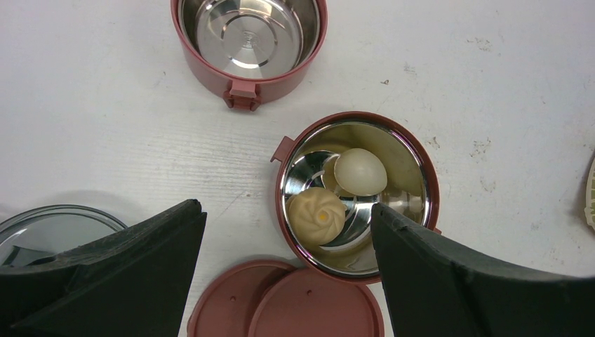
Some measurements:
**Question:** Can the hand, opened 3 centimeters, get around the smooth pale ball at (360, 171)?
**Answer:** no

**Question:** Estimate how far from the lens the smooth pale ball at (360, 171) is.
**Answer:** 30.7 centimeters

